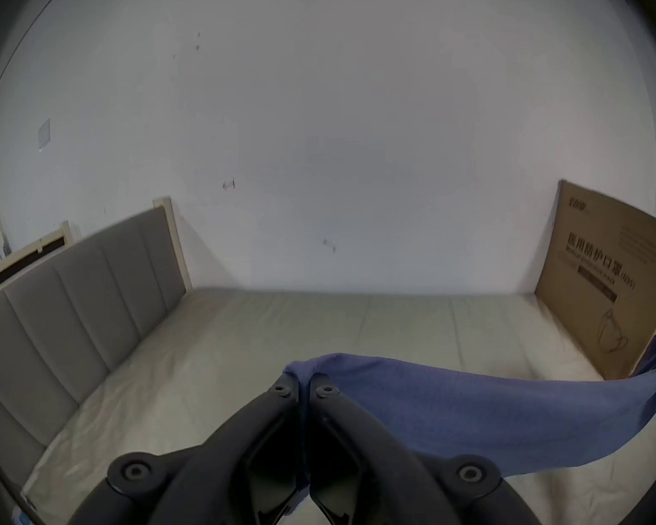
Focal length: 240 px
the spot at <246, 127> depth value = 25.2 inches
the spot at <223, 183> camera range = 28.2 inches
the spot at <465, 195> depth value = 26.9 inches
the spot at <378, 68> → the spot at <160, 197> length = 34.3 inches
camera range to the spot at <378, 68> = 21.4 inches
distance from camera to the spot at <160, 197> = 28.9 inches
